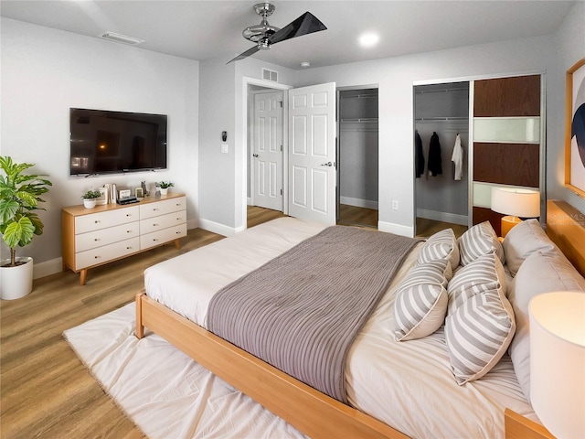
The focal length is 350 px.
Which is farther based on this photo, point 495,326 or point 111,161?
point 111,161

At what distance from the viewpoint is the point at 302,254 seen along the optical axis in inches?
95.4

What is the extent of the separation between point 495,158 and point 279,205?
341cm

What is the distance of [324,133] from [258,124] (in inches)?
72.9

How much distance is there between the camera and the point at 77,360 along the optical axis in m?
2.17

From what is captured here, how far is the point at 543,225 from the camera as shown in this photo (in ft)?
12.4

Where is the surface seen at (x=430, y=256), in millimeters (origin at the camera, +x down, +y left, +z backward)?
(219, -821, -2055)

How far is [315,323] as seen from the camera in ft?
5.07

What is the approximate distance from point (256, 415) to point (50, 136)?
11.0 ft

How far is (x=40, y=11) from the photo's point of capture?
291 cm

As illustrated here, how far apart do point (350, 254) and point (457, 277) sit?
2.78ft

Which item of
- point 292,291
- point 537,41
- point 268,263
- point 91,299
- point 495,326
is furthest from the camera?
point 537,41

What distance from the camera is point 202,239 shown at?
15.6 feet

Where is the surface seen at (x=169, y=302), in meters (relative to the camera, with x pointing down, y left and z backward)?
(0.49, 0.73, -2.06)

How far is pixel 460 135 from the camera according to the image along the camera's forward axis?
16.6 feet

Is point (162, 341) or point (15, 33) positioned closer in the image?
point (162, 341)

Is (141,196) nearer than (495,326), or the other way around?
(495,326)

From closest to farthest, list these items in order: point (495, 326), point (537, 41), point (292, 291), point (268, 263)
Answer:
point (495, 326) < point (292, 291) < point (268, 263) < point (537, 41)

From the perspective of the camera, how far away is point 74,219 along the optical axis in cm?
326

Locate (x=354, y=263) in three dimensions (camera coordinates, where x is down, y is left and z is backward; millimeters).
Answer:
(288, -401, -2254)

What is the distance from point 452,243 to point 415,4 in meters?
1.95

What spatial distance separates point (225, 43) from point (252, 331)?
11.1 feet

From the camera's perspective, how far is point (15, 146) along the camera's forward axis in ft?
10.6
